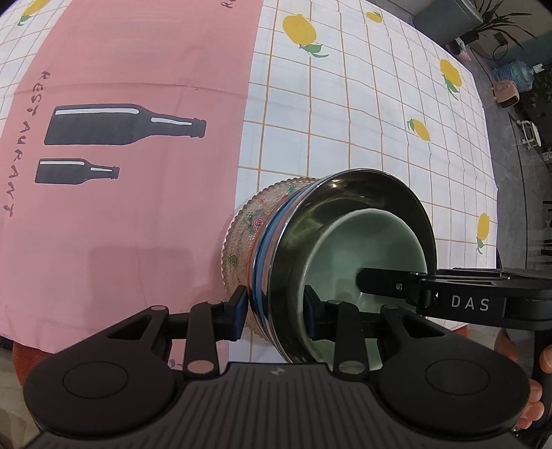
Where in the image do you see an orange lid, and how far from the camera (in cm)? The camera can't see the orange lid from here.
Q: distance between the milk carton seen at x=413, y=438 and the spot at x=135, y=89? I don't see a milk carton.
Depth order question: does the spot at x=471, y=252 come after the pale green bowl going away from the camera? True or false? true
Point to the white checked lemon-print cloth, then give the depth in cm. x=345, y=103, 27.6 centimeters
